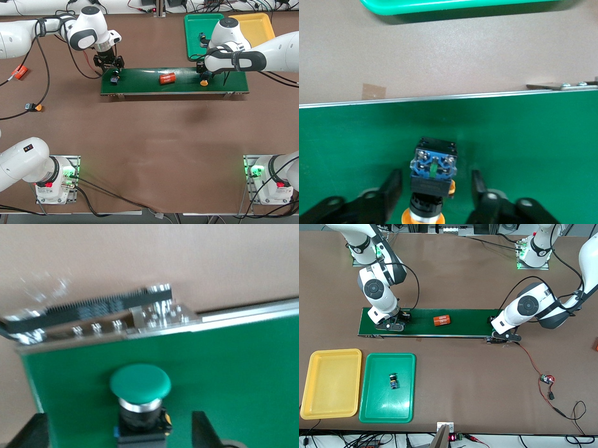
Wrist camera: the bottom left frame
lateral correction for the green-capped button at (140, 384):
right
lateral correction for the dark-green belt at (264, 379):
right
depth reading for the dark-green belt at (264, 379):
193 millimetres
